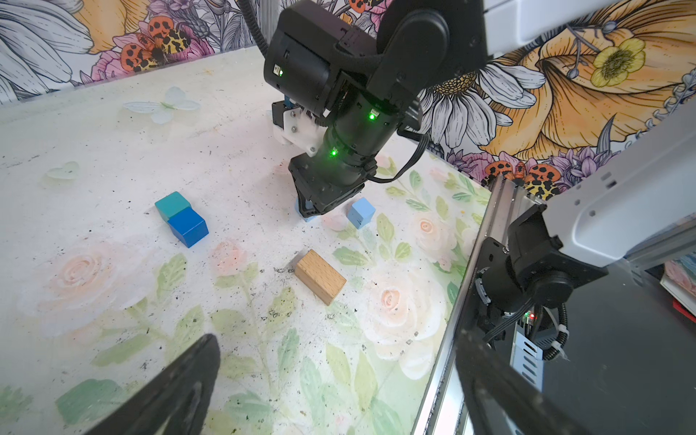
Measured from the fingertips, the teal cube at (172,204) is 30.8cm away.
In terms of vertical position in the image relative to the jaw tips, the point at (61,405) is further down.
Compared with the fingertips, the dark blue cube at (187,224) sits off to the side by 18.4cm left.
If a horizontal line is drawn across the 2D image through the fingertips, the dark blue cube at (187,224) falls above it.
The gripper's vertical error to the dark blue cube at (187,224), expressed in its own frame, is 6.3cm down.
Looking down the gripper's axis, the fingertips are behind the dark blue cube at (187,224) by 20.3cm.
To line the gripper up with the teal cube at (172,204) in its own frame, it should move 20.8cm left and 4.7cm down.
